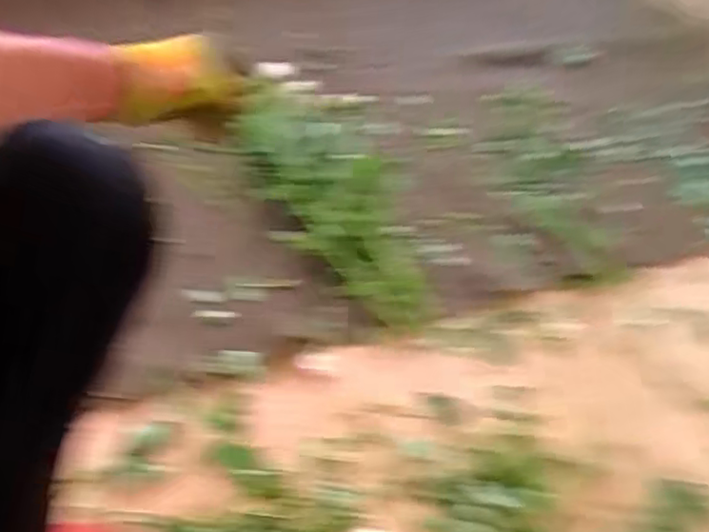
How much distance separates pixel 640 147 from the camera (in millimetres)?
1082

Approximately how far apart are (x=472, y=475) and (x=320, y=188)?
0.410m

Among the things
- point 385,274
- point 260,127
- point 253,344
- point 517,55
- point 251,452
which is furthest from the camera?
point 517,55

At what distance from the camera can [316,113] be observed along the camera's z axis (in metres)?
1.009

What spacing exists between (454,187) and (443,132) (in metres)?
0.113

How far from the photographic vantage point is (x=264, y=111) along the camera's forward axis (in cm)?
99.9

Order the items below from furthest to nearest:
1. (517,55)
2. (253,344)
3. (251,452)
1. (517,55)
2. (253,344)
3. (251,452)

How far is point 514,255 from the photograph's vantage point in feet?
2.916

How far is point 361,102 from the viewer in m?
1.063

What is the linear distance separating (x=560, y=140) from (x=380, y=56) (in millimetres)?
366

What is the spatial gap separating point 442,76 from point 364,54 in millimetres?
147

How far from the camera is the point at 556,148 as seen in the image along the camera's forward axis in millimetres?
1042

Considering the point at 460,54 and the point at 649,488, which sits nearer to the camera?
the point at 649,488

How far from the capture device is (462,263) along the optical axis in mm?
878

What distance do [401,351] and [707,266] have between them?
0.483 meters

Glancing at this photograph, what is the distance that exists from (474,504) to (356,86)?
0.719 m

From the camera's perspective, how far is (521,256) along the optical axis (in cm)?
88.9

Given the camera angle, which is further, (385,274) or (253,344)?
(385,274)

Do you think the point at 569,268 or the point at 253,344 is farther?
the point at 569,268

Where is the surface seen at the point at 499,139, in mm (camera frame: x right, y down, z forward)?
(234, -205, 1048)

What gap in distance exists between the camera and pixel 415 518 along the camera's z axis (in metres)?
0.644

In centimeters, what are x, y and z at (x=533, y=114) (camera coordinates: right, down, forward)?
(29.9, -25.4, 108.9)

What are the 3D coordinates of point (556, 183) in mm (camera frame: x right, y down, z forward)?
(305, -125, 984)
